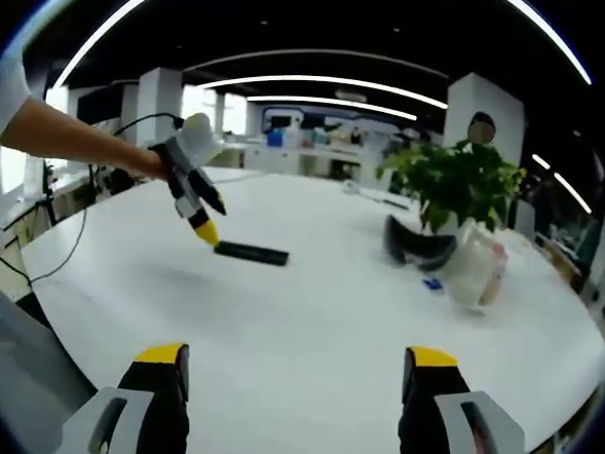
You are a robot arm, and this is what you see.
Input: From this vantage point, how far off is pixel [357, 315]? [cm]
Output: Depth: 29.1 cm.
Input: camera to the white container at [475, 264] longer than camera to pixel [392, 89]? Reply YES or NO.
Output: NO
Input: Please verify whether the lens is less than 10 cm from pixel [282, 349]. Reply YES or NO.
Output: NO
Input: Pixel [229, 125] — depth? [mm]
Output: Roughly 4573 mm.
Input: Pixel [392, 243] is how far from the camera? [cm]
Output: 42.4 cm, roughly.
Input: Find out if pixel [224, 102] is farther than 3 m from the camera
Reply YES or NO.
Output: YES
